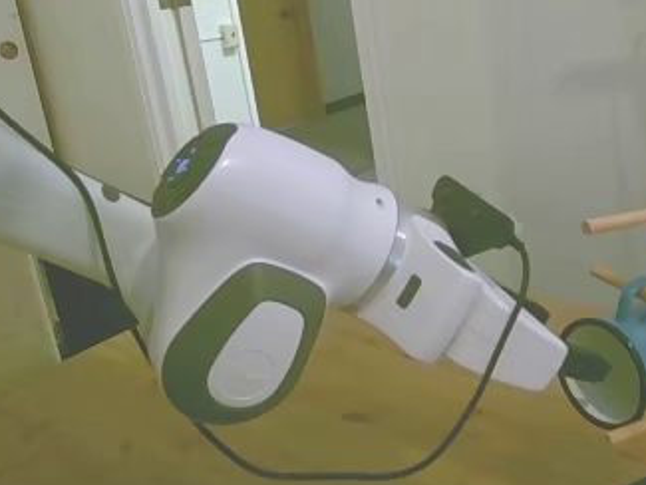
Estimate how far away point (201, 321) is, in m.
0.45
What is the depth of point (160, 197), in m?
0.46
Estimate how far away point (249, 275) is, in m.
0.45
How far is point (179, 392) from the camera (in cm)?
44.8
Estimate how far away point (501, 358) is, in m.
0.49
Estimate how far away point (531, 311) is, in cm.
66.6
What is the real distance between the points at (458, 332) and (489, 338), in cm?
2.0
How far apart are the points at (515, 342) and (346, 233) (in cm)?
12.5
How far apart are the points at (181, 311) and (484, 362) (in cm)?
18.4
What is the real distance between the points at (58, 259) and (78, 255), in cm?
1.2
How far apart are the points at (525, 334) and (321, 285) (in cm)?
13.1
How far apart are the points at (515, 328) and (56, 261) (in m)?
0.30
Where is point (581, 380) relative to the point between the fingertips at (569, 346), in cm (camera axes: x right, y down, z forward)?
-0.1, 1.2, -5.4
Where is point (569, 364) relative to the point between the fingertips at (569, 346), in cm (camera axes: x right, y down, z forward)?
-1.3, -0.4, -7.0
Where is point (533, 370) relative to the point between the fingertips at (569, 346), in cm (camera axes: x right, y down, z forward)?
-5.0, -1.9, -14.3
